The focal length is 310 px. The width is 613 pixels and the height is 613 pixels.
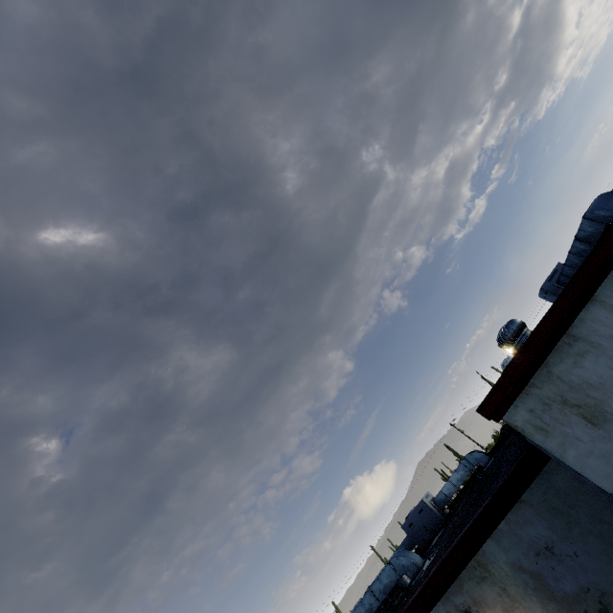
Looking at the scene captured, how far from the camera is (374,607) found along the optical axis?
8.23 metres

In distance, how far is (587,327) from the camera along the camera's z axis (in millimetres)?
3461

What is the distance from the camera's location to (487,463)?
10.6m

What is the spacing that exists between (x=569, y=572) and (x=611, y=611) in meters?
0.50

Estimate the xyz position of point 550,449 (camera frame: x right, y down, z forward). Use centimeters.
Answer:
(273, 160, 343)

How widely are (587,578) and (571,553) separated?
0.29 metres

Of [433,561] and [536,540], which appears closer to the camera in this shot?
[536,540]

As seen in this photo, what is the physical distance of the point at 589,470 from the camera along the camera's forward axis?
323 centimetres

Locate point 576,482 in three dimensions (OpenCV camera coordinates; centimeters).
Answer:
(387, 252, 440)

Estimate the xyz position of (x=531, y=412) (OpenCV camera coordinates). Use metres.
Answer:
(2.63, 1.24, 3.59)

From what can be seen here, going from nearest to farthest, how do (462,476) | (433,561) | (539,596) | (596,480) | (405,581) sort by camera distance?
(596,480) < (539,596) < (433,561) < (405,581) < (462,476)

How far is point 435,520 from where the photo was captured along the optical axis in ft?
35.5

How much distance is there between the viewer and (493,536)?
4789 mm

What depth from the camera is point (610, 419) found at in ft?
10.6

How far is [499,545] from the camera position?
473 cm

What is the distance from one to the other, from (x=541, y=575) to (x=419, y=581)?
4112 millimetres

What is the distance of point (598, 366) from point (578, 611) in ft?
11.8

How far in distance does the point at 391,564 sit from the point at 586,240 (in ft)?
30.6

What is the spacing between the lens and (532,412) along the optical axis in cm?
358

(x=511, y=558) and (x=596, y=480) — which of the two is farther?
(x=511, y=558)

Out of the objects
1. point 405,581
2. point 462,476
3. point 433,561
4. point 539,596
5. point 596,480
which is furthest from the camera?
point 462,476

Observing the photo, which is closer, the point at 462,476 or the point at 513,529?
the point at 513,529

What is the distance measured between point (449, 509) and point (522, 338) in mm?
9941
